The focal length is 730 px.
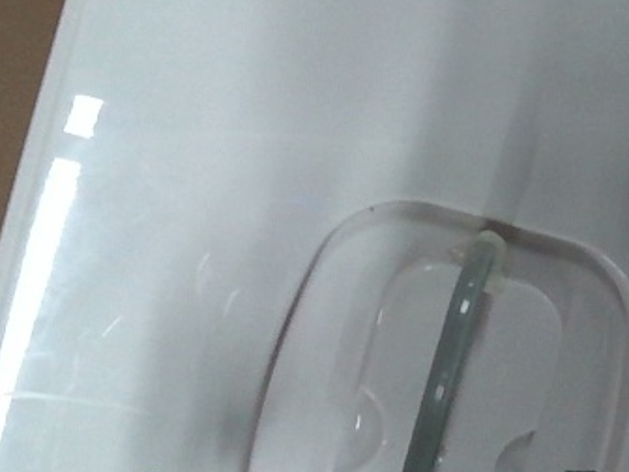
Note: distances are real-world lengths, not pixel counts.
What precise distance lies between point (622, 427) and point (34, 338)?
0.507 ft

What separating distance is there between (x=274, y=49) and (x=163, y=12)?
28mm

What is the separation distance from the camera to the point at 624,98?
0.605ft

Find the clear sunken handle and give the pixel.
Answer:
(433, 442)

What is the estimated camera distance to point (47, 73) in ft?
0.607

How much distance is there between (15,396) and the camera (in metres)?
0.187

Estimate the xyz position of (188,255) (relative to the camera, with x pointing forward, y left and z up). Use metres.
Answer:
(0.188, 0.031, -0.005)

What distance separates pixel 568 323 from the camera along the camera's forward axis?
0.631 feet

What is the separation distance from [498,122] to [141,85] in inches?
3.58

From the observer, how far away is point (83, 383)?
0.189 metres

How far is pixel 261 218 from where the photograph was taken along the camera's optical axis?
0.189 meters

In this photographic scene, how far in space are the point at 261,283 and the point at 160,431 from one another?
45 mm

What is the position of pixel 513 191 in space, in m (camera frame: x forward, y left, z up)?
(0.188, -0.053, 0.012)

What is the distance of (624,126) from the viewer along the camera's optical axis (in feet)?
0.607

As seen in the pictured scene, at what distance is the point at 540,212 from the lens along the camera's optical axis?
0.189 m
